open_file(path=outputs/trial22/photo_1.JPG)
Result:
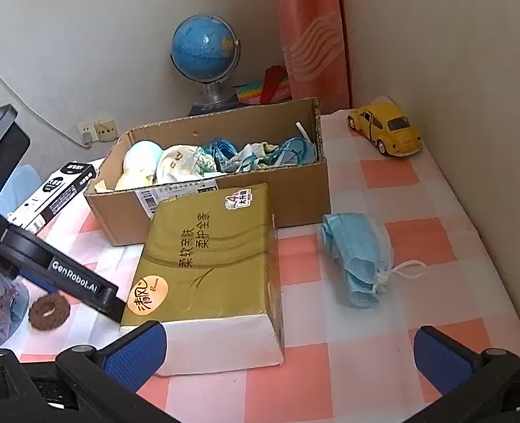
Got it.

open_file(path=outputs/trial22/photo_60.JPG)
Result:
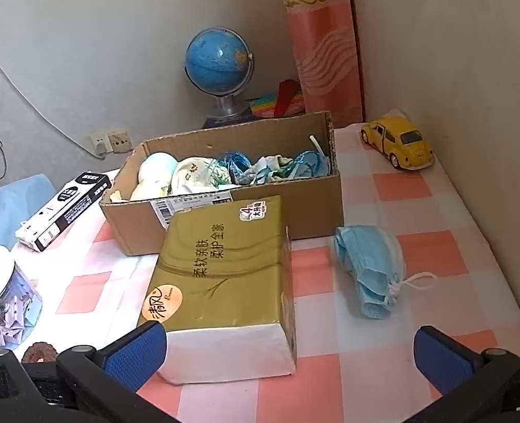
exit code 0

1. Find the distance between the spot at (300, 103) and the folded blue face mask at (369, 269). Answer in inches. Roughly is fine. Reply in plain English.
I get 37 inches.
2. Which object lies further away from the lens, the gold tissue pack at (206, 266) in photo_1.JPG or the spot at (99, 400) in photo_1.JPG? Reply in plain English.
It would be the gold tissue pack at (206, 266) in photo_1.JPG.
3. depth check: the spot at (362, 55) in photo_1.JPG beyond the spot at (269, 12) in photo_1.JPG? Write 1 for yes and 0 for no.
0
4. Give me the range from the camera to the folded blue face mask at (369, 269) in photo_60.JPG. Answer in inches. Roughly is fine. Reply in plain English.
It's 10 inches away.
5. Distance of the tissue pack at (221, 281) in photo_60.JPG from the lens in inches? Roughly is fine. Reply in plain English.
Around 10 inches.
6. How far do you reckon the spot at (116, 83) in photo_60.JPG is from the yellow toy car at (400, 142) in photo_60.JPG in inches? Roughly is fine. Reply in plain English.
My estimate is 47 inches.
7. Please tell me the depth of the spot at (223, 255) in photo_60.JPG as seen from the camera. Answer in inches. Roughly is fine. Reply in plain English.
Approximately 10 inches.
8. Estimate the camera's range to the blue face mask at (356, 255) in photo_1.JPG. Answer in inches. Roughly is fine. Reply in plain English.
10 inches, roughly.
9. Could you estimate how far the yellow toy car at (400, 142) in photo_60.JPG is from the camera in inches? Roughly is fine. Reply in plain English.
About 16 inches.
